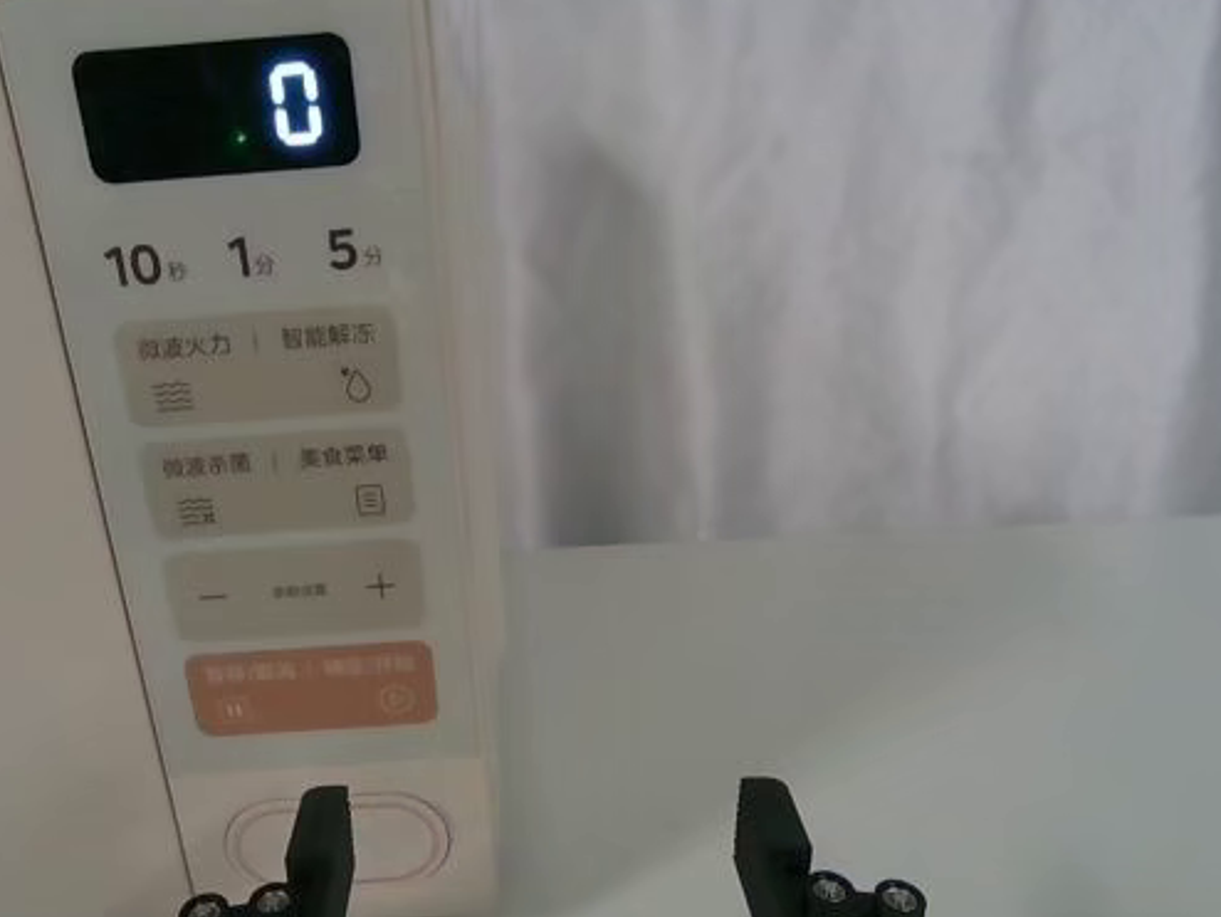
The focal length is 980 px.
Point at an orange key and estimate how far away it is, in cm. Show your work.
Location: (307, 685)
Opposite edges: (190, 697), (437, 681)
Apparent size = √((437 - 190)² + (697 - 681)²) = 248 px
Real size ≈ 6.0 cm
Depth = focal length · real size / apparent size = 980 · 6.0 / 248 = 23.7 cm
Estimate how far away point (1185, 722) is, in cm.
34.3
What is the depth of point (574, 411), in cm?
56.5
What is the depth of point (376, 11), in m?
0.182
